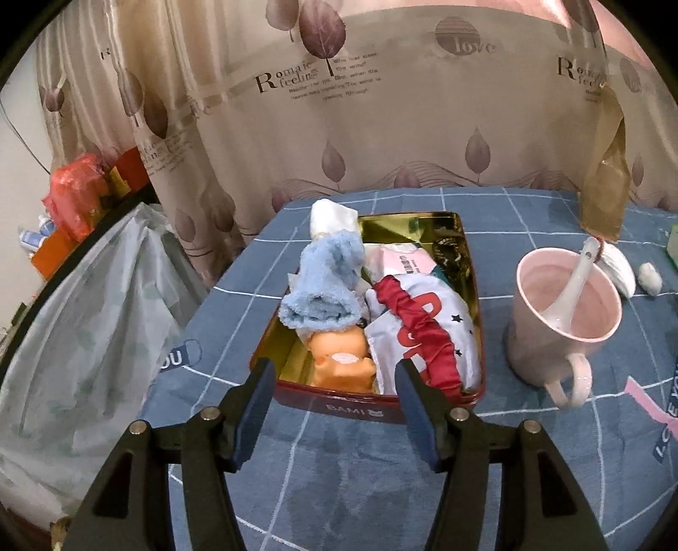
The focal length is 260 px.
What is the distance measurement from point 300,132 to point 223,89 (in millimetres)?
195

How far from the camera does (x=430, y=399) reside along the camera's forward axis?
0.267 feet

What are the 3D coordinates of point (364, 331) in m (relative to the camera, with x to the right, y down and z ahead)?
(0.024, 0.032, 0.208)

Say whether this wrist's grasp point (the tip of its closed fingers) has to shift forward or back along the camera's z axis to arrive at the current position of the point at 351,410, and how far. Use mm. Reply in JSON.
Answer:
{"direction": "forward", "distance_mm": 47}

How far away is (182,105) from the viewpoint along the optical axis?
0.406m

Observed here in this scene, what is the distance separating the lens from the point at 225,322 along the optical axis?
31.6cm

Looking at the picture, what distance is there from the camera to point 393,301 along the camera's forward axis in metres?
0.196

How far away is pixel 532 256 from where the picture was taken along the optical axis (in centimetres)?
16.3

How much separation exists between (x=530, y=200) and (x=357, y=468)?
48.0 cm

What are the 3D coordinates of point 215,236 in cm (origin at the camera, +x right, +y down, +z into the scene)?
(-32.6, -15.1, 64.7)

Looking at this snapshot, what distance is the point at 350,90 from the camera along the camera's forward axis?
35.7 cm

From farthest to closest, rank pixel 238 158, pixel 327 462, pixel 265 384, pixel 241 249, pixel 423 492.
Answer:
pixel 241 249 > pixel 238 158 > pixel 327 462 > pixel 423 492 > pixel 265 384

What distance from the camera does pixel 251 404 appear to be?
3.20 inches

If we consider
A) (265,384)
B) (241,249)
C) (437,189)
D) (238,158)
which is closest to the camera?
(265,384)

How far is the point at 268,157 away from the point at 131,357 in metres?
0.621

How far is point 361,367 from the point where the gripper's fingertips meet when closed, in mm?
52

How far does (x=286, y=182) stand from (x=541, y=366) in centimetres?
56.2

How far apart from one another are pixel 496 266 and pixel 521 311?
14.5cm

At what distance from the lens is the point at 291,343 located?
0.834ft

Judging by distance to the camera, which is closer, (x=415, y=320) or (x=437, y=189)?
(x=415, y=320)

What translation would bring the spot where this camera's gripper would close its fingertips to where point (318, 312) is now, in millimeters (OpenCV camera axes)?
(-12, -19, 70)

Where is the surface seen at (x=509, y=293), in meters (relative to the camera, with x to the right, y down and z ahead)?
(0.188, 0.002, 0.235)

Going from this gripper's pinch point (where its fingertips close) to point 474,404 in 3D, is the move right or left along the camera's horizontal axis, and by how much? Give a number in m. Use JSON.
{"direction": "right", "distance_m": 0.089}

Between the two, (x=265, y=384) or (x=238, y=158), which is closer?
(x=265, y=384)

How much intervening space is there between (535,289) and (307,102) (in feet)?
1.537

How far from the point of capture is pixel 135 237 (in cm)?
53.9
